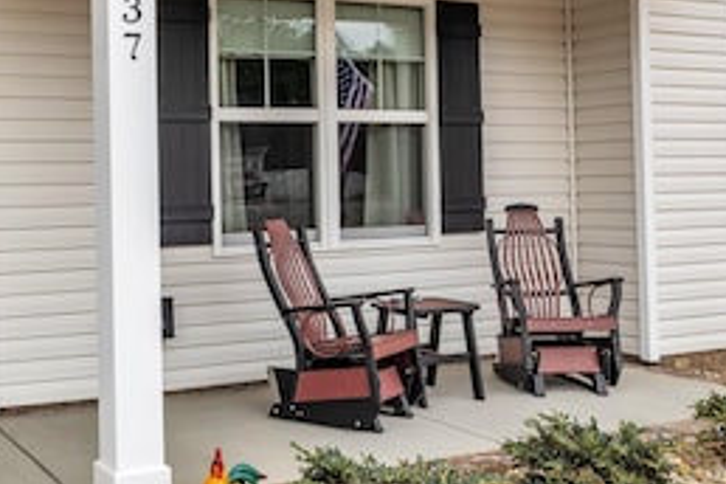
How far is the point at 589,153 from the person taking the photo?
673cm

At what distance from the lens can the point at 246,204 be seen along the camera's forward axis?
5.60 meters

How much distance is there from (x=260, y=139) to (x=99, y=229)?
2.32 meters

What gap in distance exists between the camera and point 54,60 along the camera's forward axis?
192 inches

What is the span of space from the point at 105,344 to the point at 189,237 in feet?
6.21

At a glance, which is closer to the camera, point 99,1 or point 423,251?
point 99,1

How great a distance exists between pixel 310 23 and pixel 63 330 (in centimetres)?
224

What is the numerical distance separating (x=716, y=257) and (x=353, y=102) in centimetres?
252

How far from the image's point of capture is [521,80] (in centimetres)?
659

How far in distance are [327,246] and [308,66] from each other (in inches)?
41.1

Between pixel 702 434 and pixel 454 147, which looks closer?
pixel 702 434

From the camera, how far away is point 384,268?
604 centimetres

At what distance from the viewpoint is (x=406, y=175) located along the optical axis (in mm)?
6210

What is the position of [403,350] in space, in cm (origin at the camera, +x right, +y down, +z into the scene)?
(17, 50, 493)

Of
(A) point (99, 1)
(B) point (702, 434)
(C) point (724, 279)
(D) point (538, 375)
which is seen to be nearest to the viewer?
(A) point (99, 1)

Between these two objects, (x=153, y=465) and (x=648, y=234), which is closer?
(x=153, y=465)

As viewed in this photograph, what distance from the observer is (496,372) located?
596cm

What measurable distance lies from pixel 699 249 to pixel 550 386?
62.1 inches

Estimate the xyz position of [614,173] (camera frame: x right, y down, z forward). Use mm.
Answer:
(1525, -450, 6559)

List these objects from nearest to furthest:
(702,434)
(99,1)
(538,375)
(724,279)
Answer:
(99,1)
(702,434)
(538,375)
(724,279)

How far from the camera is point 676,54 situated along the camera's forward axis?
256 inches

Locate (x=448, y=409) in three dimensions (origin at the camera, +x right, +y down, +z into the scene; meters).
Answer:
(0.39, 0.80, 5.14)

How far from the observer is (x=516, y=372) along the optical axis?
227 inches
